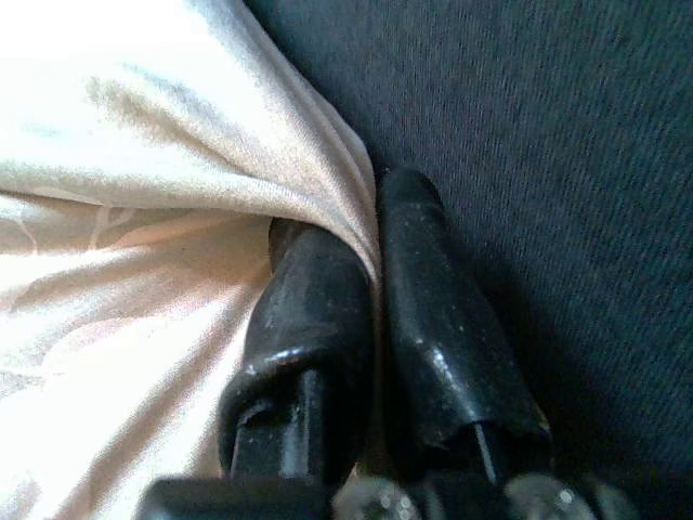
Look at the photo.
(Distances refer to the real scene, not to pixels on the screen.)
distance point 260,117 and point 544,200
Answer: It comes to 6.7 cm.
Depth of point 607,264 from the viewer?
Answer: It's roughly 9.6 cm from the lens.
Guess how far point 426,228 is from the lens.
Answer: Around 7.3 cm.
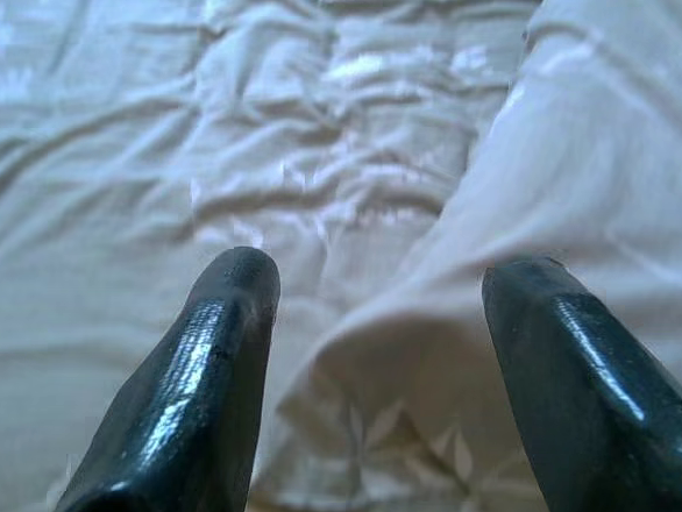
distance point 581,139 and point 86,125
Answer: It comes to 42.9 cm.
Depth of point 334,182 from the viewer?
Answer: It's roughly 42.4 cm from the lens.
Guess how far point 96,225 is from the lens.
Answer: Around 38.7 cm.
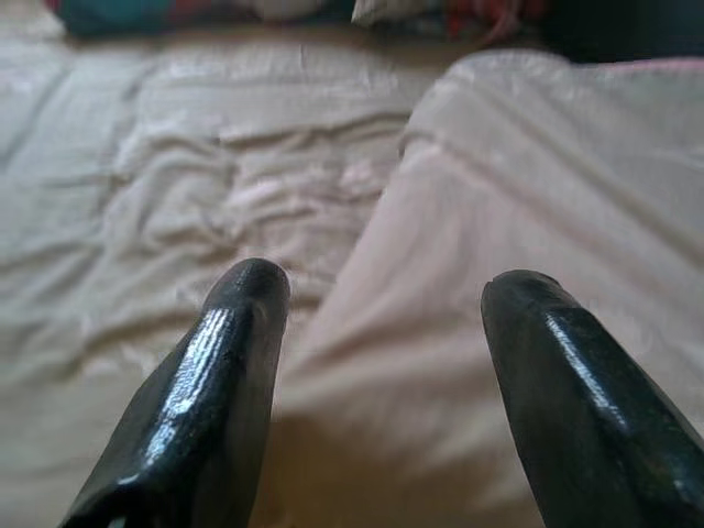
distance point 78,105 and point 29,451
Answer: It comes to 56.3 cm.
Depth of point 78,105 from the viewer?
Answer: It's roughly 67.9 cm from the lens.
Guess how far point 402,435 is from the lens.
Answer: Around 22.0 cm.
